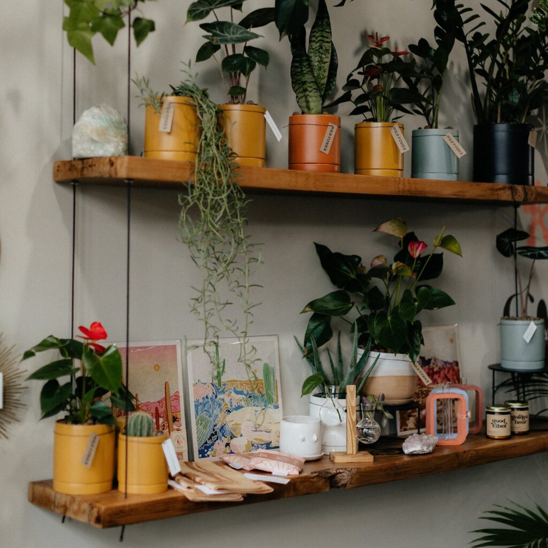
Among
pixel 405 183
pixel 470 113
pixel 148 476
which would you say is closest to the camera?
pixel 148 476

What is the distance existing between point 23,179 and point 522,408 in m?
1.65

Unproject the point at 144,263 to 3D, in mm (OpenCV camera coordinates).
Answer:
(-321, -26, 1829)

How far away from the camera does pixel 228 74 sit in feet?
6.42

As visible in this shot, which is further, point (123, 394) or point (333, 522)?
point (333, 522)

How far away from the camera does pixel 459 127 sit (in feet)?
8.15

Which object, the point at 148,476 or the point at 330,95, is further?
the point at 330,95

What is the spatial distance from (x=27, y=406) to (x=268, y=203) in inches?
32.3

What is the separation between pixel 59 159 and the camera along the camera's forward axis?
1.71m

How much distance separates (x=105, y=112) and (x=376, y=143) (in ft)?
2.51

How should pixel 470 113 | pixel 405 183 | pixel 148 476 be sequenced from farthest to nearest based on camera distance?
pixel 470 113, pixel 405 183, pixel 148 476

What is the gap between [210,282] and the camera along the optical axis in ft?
5.61

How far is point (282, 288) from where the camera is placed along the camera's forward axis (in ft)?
6.79

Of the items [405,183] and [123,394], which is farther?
[405,183]

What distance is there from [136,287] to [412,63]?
0.98 meters

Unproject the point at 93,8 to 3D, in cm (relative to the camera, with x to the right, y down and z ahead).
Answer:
(-33, -49, 135)

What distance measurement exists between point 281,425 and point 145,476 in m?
0.46

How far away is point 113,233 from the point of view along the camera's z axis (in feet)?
5.84

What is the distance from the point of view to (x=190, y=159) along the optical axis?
1637 millimetres

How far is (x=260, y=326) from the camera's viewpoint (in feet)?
6.64

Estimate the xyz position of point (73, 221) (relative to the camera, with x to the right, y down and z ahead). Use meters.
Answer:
(-0.47, -0.12, 1.73)

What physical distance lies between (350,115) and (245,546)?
4.06ft

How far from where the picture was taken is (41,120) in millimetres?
1675
